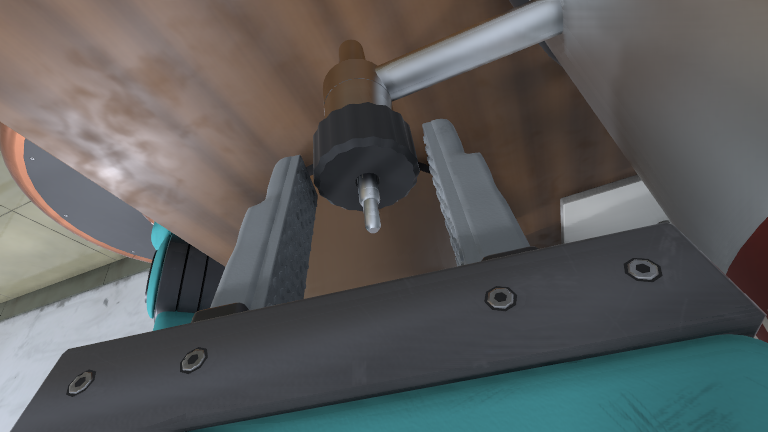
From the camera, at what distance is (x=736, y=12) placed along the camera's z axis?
7.7 centimetres

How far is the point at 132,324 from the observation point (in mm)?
1404

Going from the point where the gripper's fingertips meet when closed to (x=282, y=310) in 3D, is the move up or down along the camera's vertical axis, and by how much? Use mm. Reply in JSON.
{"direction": "down", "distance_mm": 38}

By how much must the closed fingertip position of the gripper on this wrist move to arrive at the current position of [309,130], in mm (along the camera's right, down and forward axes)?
(-52, -47, 160)

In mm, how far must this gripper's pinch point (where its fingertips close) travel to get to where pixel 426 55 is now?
49

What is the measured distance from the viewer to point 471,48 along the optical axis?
15.3 cm

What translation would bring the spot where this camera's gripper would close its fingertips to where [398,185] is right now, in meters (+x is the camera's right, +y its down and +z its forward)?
(0.012, 0.010, -0.006)

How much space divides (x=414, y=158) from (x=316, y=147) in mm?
35

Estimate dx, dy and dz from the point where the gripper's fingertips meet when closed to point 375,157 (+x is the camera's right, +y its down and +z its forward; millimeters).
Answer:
(4, 1, -19)

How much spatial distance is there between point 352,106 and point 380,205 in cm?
3.9

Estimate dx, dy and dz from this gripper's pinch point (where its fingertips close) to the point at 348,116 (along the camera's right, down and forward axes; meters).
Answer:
(-0.006, -0.013, -0.017)

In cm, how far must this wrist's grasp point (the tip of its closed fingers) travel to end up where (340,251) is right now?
12.7

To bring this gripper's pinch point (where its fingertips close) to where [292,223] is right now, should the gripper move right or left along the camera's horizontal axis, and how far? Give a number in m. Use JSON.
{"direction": "left", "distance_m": 0.021}

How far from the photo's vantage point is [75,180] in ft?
2.252

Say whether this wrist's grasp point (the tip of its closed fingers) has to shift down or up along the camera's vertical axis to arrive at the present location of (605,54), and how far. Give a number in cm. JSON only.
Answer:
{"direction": "up", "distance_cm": 3.0}

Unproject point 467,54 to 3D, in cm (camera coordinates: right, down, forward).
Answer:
(3.3, -6.3, 15.4)

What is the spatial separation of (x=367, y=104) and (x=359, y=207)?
1.53 inches

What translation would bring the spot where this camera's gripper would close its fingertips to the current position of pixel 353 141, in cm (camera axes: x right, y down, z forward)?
(-0.3, -0.3, -2.4)

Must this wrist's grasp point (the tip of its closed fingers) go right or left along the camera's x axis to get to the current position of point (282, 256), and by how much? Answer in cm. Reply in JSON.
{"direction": "left", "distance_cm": 2.1}

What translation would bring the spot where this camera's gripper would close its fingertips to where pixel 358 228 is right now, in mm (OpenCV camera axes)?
(-12, 30, 126)
